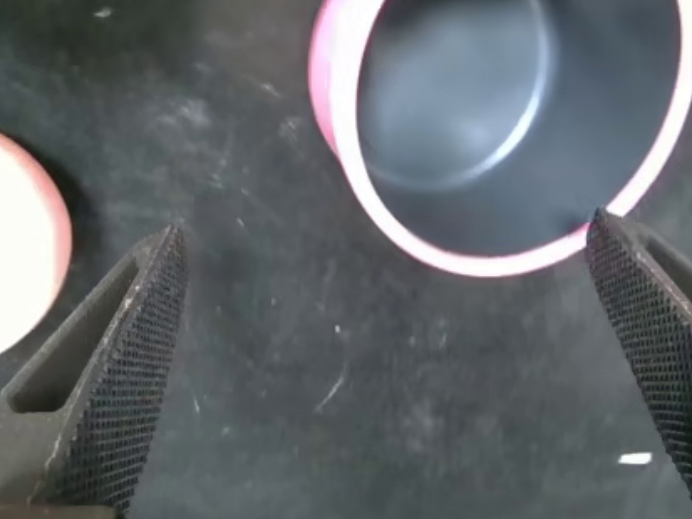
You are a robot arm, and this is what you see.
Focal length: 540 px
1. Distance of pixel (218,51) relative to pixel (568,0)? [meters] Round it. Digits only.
0.10
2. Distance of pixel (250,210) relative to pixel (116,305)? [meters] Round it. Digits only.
0.08
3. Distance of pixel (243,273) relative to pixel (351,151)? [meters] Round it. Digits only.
0.08
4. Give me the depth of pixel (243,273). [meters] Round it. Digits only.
0.18
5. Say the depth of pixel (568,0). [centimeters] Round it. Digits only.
16
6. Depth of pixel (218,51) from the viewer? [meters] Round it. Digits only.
0.15
